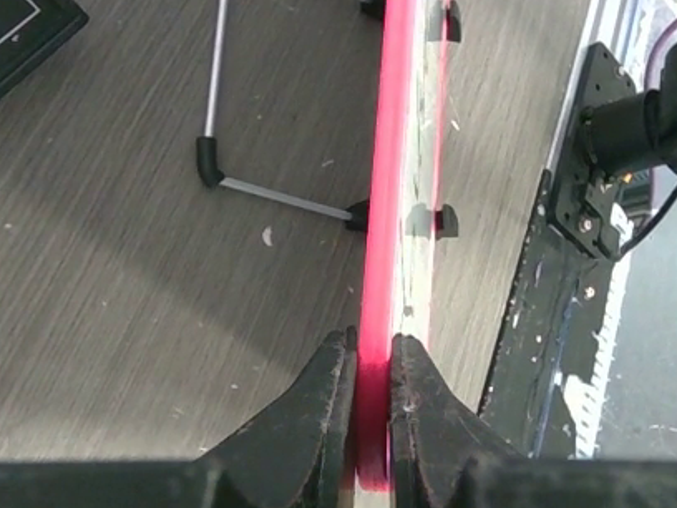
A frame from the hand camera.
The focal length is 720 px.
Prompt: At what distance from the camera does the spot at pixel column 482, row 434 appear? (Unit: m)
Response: Roughly 0.089 metres.

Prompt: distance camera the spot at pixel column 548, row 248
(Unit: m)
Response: Roughly 0.555 metres from the viewpoint.

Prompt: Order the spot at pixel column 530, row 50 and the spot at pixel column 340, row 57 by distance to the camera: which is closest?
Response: The spot at pixel column 340, row 57, by the look of it.

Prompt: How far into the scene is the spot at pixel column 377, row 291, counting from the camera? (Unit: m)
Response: Approximately 0.132 metres.

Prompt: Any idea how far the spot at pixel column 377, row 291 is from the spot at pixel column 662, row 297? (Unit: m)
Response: Roughly 0.607 metres.

